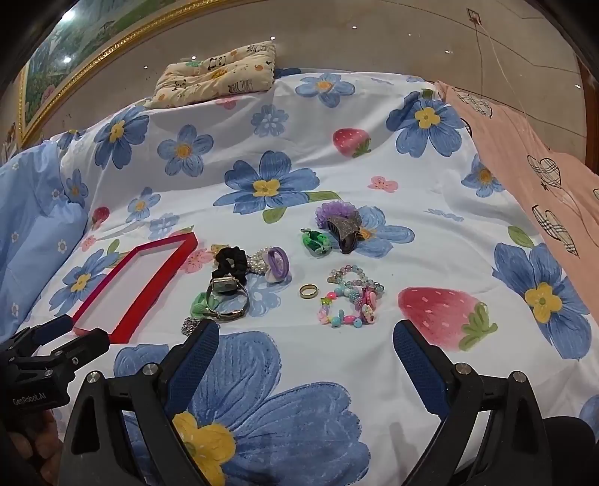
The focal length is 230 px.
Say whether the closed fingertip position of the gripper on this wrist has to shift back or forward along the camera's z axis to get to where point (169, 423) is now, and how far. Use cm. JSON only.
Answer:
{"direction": "back", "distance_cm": 8.5}

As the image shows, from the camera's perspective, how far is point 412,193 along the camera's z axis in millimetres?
525

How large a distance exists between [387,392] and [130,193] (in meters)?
0.871

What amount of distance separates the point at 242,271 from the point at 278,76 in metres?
0.735

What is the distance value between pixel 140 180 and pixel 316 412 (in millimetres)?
798

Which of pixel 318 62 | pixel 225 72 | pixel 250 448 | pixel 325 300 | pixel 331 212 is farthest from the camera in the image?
pixel 318 62

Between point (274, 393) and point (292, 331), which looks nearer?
point (274, 393)

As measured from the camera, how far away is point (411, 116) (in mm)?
555

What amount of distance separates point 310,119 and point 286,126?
7.8 cm

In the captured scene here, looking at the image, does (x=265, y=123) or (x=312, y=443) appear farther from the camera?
(x=265, y=123)

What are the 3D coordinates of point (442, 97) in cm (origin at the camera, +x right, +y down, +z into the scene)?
(46.7, -53.8, 53.5)

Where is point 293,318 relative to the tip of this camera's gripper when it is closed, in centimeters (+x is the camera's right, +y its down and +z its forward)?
(-1.3, 3.5, 13.0)

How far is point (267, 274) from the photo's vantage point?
1.081 feet

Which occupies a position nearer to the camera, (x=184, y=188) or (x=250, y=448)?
(x=250, y=448)

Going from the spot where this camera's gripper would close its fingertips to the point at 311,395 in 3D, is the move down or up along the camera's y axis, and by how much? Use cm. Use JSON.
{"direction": "down", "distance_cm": 8.1}

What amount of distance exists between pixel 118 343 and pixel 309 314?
26.7 cm

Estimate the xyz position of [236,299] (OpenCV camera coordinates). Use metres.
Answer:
(-0.092, 0.058, 0.303)

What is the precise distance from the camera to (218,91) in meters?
0.549

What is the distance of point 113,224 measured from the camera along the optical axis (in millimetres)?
589

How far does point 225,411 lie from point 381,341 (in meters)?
0.159

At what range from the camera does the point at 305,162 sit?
637 millimetres

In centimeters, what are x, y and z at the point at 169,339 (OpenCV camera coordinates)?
(-17.3, 10.6, 24.7)

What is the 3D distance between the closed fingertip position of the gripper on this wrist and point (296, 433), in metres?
0.104

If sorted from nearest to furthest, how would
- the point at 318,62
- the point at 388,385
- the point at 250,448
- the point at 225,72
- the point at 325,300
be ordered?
the point at 250,448 < the point at 388,385 < the point at 325,300 < the point at 225,72 < the point at 318,62

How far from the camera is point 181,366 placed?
0.236 feet

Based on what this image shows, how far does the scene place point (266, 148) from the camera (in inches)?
24.62

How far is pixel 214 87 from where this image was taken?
538mm
